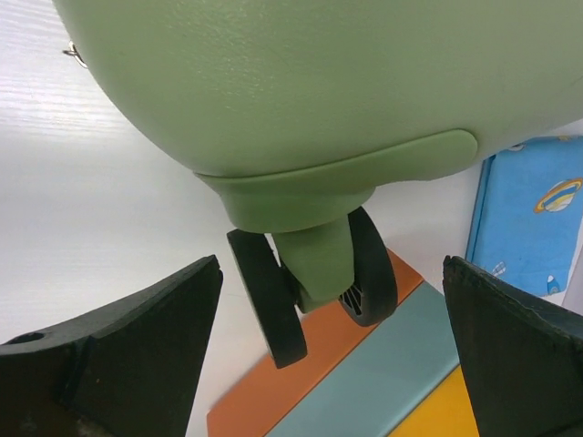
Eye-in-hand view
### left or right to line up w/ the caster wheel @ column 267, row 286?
left

